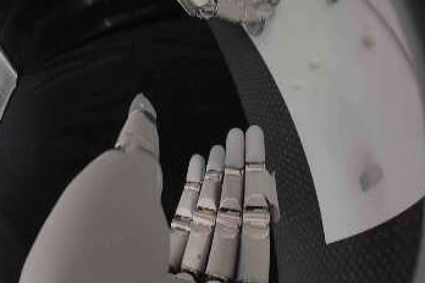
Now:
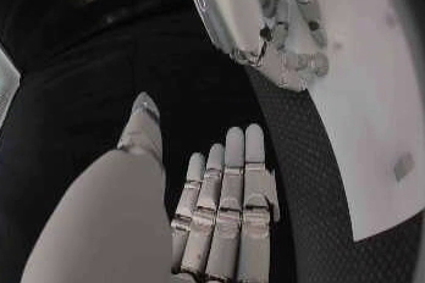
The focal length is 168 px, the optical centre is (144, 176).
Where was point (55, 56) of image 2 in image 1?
[53, 58]
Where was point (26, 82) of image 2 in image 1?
[23, 82]
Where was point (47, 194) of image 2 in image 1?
[44, 193]
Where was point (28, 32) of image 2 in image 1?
[27, 33]
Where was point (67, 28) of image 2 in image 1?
[66, 30]
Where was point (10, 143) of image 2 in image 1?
[7, 142]
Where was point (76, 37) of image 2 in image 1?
[74, 39]
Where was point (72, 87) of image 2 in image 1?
[70, 88]
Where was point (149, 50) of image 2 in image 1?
[146, 55]
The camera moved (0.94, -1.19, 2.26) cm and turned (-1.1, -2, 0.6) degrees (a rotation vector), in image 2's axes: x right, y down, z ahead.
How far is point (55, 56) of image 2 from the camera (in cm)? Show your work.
In image 1: (53, 58)
Lens distortion: too large to triangulate
Depth ≈ 131.2 cm
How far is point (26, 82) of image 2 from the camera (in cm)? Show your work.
In image 1: (23, 82)
Lens distortion: too large to triangulate
Depth ≈ 136.7 cm
